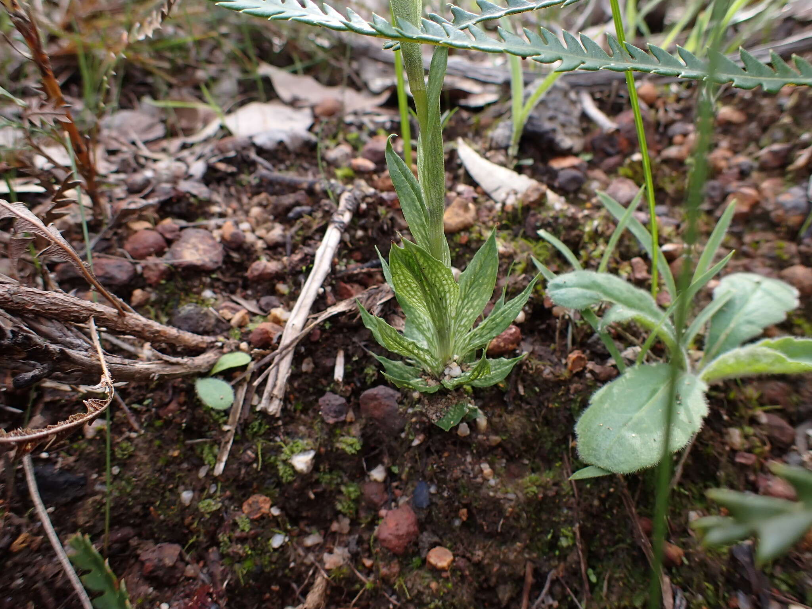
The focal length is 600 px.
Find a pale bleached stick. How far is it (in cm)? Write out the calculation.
Pixel: (307, 302)
Endpoints: (265, 411), (349, 190)
Apparent span = sqrt((349 - 265)^2 + (411 - 190)^2) = 236 px
Real span ≈ 7.5 cm
Depth = focal length * real span / apparent span = 600 * 7.5 / 236 = 19.1 cm
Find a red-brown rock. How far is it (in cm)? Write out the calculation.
Pixel: (399, 529)
Endpoints: (390, 550), (408, 506)
Apparent span = sqrt((408 - 390)^2 + (550 - 506)^2) = 48 px
Real span ≈ 1.3 cm
Depth = focal length * real span / apparent span = 600 * 1.3 / 48 = 16.2 cm
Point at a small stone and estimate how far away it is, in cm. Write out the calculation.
Pixel: (196, 251)
Endpoints: (168, 251), (223, 251)
Apparent span = 223 - 168 = 55 px
Real span ≈ 1.8 cm
Depth = focal length * real span / apparent span = 600 * 1.8 / 55 = 19.6 cm
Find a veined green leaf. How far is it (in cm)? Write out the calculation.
Pixel: (638, 419)
Endpoints: (578, 451), (703, 383)
Apparent span = sqrt((703 - 578)^2 + (451 - 383)^2) = 142 px
Real span ≈ 3.8 cm
Depth = focal length * real span / apparent span = 600 * 3.8 / 142 = 16.1 cm
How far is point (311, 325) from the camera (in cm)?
18.4
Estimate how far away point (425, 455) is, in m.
0.172
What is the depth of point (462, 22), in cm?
13.3
